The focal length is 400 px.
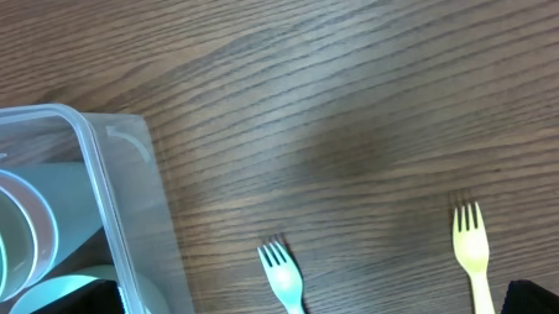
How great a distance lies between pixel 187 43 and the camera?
306 millimetres

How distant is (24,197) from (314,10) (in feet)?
0.718

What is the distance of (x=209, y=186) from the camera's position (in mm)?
321

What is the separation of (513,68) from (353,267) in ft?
0.626

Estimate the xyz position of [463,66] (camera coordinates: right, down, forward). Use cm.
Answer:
(13.3, -6.6, 28.0)

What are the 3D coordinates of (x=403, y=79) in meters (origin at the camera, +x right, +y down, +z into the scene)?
(0.091, -0.056, 0.288)

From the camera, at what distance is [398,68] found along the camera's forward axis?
0.287 meters

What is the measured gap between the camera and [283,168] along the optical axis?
310mm

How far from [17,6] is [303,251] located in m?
0.291

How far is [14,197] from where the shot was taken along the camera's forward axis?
0.741 feet

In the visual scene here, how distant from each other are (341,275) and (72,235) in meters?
0.195

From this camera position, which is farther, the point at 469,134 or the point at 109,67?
the point at 109,67

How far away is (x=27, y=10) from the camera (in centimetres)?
31.9

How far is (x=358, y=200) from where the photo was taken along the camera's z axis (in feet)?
1.005

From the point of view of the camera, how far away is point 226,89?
307mm

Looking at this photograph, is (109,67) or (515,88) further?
(109,67)

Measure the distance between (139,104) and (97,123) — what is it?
0.085 metres

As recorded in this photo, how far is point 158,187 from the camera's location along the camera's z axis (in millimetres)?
325

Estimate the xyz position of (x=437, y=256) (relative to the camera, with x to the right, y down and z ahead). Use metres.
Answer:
(0.123, 0.078, 0.304)

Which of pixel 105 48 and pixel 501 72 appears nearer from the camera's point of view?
pixel 501 72

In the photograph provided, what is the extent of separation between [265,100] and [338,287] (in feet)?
0.521
